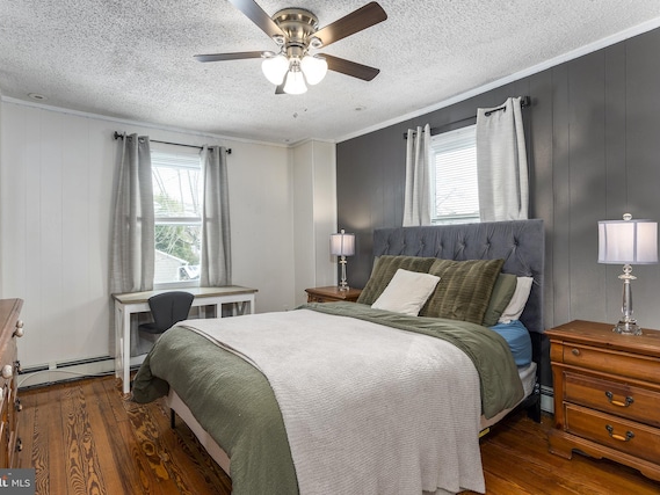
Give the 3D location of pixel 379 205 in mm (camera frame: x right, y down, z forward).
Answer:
(555, -465, 4245)

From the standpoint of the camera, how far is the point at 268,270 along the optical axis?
4948 millimetres

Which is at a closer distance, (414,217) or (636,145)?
(636,145)

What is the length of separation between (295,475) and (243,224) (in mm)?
3705

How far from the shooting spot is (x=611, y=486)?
198cm

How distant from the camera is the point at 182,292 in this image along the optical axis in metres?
3.48

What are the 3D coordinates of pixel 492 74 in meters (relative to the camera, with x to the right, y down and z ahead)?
(1.27, -1.35, 2.98)

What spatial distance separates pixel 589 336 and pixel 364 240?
261cm

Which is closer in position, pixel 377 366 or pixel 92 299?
pixel 377 366

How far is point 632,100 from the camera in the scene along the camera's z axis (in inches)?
94.2

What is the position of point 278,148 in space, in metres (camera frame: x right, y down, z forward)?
(-0.68, -1.32, 5.07)

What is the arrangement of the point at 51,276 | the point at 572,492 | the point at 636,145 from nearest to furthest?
the point at 572,492 < the point at 636,145 < the point at 51,276

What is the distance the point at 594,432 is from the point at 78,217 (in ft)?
14.5

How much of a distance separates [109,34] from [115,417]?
263 centimetres

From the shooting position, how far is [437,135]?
359 centimetres

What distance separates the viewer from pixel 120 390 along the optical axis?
337 centimetres

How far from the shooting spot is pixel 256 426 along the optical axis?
136 centimetres

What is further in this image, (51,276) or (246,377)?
(51,276)

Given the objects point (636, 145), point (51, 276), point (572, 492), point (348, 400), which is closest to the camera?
point (348, 400)

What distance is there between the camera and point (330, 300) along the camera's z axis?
404cm

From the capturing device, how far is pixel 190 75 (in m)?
2.92

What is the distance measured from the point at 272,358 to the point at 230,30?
1.95 meters

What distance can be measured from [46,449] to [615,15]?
4.31 meters
